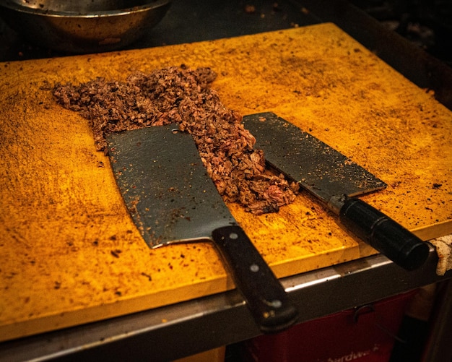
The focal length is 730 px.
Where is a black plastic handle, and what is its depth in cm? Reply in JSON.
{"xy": [255, 280], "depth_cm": 70.1}
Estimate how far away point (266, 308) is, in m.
0.68
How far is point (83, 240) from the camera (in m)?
0.77
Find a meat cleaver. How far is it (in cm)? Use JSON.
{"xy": [192, 214], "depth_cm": 78.4}
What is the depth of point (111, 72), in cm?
104.9
